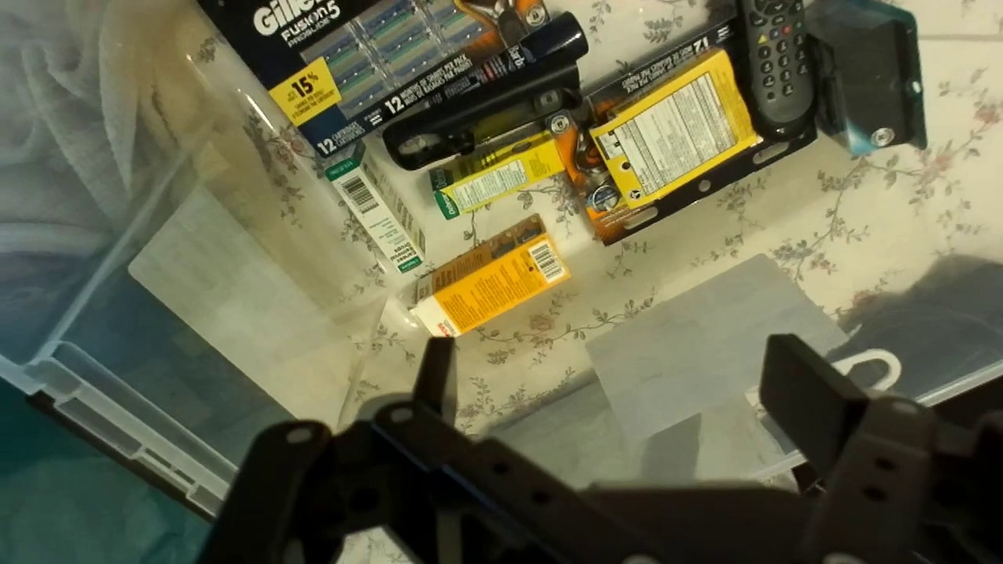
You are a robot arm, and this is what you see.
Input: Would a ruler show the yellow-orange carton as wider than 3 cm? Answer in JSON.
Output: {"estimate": true}
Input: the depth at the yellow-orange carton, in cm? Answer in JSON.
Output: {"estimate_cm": 49.9}
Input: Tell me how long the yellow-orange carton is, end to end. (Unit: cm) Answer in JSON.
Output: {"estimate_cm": 13.4}
